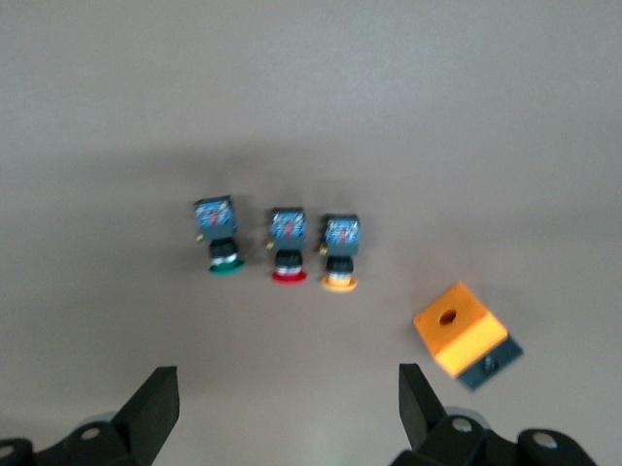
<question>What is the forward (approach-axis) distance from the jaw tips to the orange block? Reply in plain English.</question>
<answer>Something like 208 mm.</answer>
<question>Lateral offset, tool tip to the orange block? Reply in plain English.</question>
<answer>My estimate is 161 mm right.</answer>
